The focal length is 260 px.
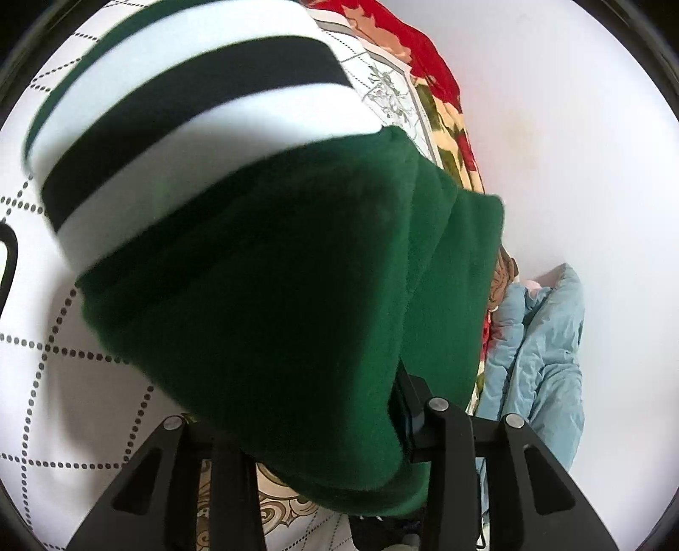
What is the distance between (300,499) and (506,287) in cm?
94.2

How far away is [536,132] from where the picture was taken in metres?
0.718

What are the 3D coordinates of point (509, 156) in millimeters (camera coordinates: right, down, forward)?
(742, -569, 853)

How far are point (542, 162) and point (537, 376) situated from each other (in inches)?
34.47

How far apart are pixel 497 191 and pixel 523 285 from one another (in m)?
0.444

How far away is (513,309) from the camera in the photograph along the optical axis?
0.785m

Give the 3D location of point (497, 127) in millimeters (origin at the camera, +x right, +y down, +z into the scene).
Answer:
(687, -696, 821)

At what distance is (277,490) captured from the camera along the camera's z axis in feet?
0.494

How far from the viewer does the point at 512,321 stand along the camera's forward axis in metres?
0.770

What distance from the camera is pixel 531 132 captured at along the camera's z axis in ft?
2.399

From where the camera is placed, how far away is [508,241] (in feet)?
3.370

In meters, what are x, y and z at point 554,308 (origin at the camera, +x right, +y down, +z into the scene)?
(0.841, 0.088, 0.756)

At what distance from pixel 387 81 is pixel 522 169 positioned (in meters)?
0.844

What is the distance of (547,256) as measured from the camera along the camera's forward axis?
92.4 centimetres

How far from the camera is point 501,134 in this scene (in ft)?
2.710

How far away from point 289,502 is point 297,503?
0.011 metres

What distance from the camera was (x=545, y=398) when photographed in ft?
1.990
